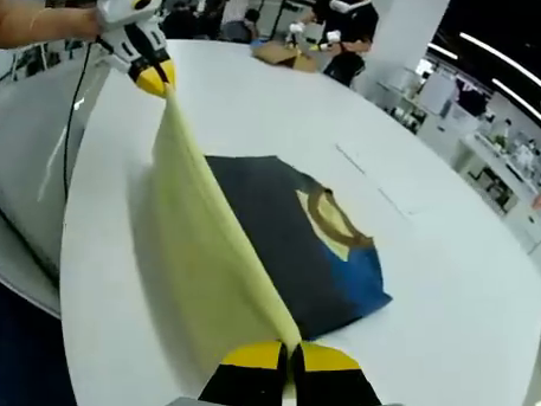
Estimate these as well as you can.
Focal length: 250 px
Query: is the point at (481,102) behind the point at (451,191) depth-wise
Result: yes
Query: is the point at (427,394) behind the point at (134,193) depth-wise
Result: no
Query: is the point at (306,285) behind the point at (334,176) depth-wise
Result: no
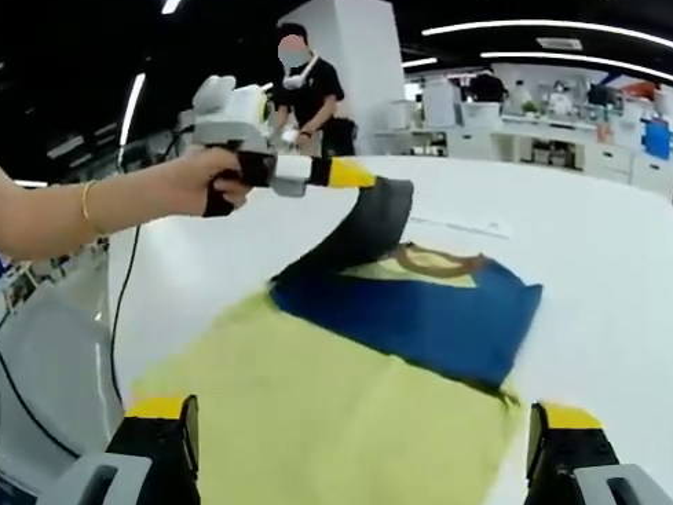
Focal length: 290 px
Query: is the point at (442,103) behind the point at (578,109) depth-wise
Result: no
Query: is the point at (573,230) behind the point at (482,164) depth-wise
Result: no
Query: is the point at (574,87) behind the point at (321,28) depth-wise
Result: yes
